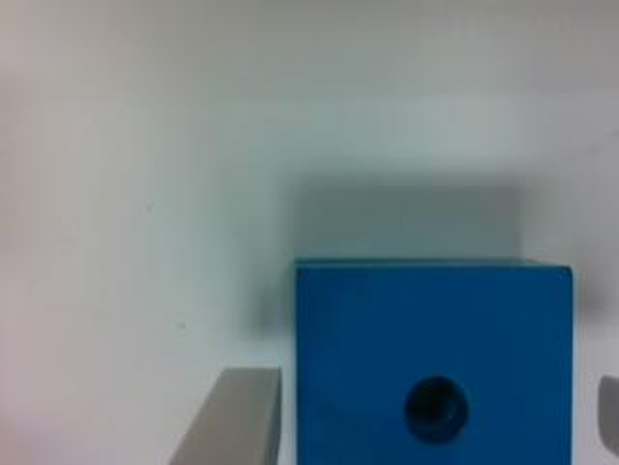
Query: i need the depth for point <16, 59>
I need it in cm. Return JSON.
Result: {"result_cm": 16.4}
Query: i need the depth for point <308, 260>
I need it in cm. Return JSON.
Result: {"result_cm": 16.6}
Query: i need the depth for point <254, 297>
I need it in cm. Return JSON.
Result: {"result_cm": 16.6}
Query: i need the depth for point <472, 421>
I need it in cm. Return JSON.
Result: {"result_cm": 13.3}
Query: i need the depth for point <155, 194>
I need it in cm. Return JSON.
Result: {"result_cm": 16.5}
